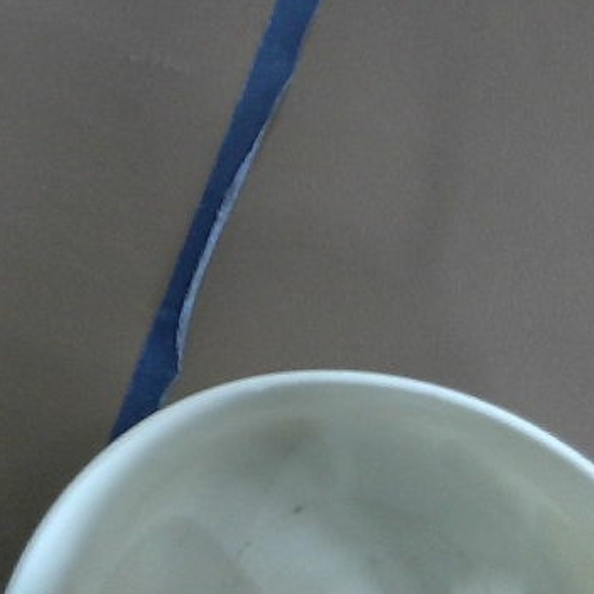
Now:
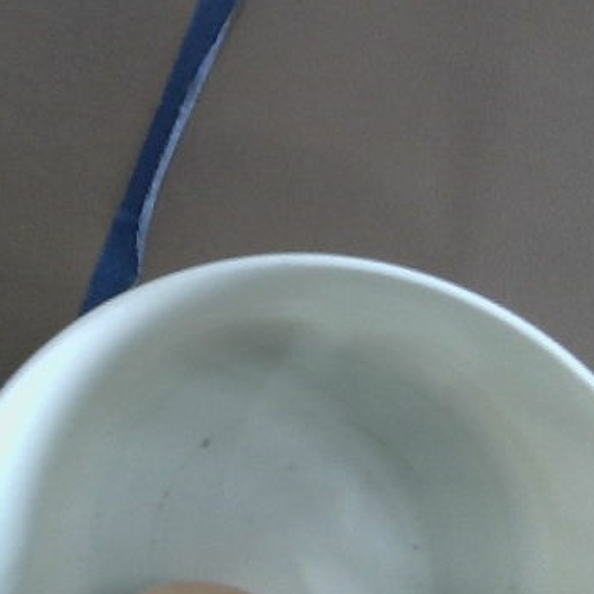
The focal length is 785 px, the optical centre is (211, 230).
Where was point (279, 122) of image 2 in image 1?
[311, 226]
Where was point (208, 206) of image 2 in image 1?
[244, 306]
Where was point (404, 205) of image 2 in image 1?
[429, 307]
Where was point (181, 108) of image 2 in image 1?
[219, 212]
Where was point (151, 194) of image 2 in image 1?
[190, 294]
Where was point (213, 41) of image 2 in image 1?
[249, 149]
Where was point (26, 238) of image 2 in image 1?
[72, 334]
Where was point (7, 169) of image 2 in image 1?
[54, 268]
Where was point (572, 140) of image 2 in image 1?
[588, 248]
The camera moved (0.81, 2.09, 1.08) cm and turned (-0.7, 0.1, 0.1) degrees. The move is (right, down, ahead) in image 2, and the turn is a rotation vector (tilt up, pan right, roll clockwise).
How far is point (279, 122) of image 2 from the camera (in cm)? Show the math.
In image 1: (311, 226)
Lens distortion: small
Corrected for the turn = (311, 226) rotated by (0.7, -0.1, -0.1) degrees = (310, 216)
Disparity in y = 216 - 122 = 94 px
Pixels from centre = 216 - 230 = -14 px
Depth = (focal length × move down - pixels from centre × move ahead) / disparity = (785 × 2.09 - (-14) × 1.08) / 94 = (1640.65 - (-15.12)) / 94 = 1655.77 / 94 = 17.6 cm
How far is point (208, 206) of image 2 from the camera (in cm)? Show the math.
In image 1: (244, 306)
Lens distortion: small
Corrected for the turn = (244, 306) rotated by (0.7, -0.1, -0.1) degrees = (243, 296)
Disparity in y = 296 - 206 = 90 px
Pixels from centre = 296 - 230 = 66 px
Depth = (focal length × move down - pixels from centre × move ahead) / disparity = (785 × 2.09 - 66 × 1.08) / 90 = (1640.65 - 71.28) / 90 = 1569.37 / 90 = 17.4 cm
